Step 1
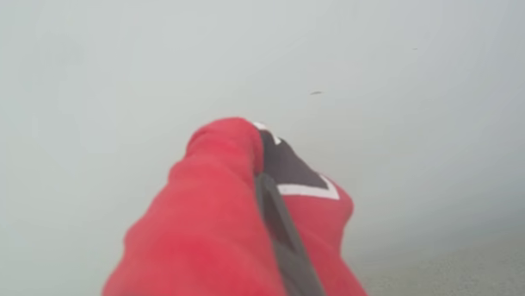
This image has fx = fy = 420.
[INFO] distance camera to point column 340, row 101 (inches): 19
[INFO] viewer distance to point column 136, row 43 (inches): 18
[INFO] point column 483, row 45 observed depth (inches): 18
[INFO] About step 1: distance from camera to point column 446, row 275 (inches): 17
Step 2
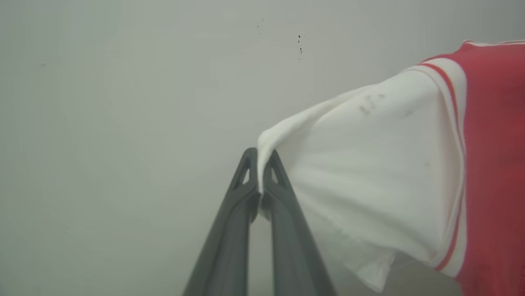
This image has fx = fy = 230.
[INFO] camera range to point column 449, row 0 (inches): 19
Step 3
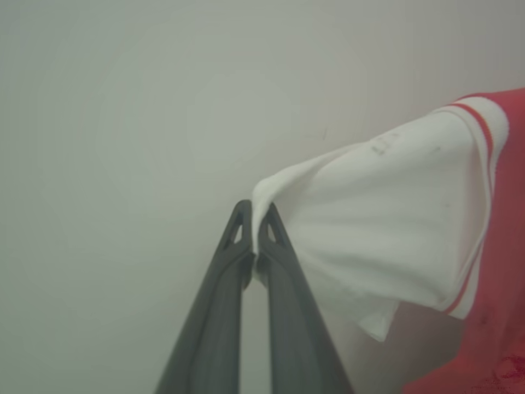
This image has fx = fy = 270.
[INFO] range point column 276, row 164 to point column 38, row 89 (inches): 8
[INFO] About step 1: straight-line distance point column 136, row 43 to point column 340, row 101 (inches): 9
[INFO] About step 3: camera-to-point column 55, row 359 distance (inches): 12
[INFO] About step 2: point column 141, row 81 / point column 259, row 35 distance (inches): 10
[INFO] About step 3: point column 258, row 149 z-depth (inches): 10
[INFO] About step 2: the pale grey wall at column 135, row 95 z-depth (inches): 18
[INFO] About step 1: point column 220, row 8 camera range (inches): 17
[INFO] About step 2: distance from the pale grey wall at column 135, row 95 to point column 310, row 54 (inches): 15
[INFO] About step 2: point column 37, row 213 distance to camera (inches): 19
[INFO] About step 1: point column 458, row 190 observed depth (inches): 21
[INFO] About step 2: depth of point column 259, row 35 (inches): 18
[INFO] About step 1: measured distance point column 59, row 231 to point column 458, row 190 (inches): 21
